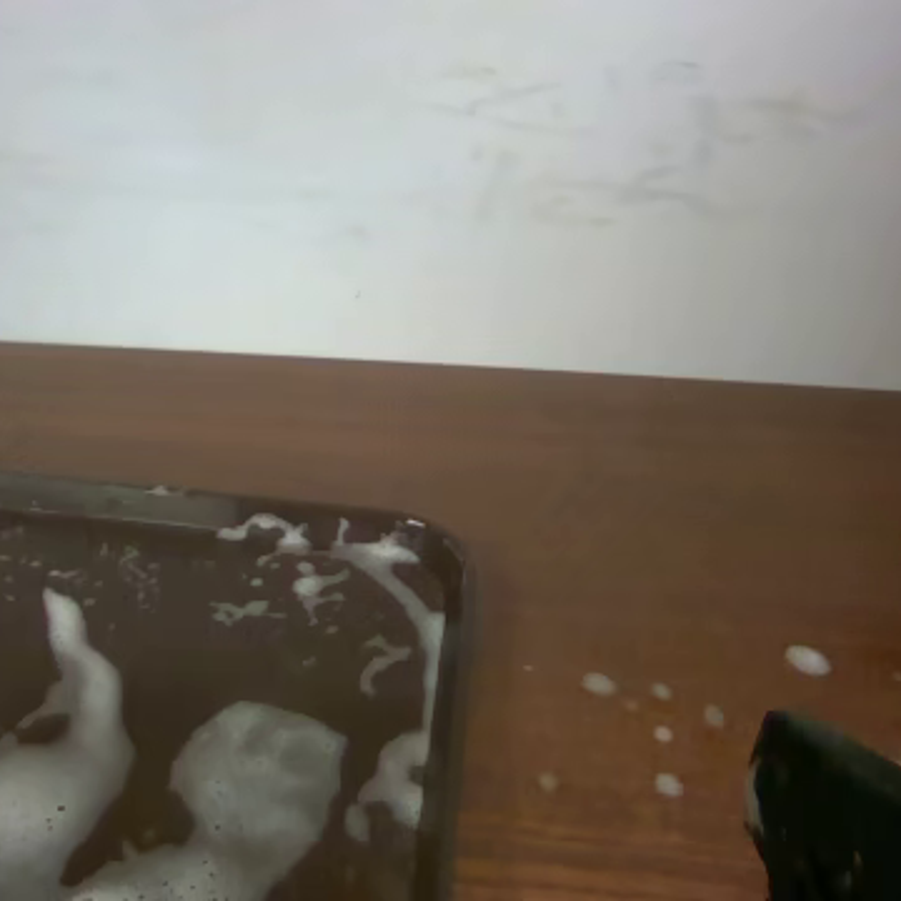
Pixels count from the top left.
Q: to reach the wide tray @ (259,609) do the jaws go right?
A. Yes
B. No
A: B. No
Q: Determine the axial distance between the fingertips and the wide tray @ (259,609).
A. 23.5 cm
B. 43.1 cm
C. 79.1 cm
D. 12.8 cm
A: A. 23.5 cm
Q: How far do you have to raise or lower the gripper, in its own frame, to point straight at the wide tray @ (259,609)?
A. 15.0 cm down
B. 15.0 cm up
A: A. 15.0 cm down
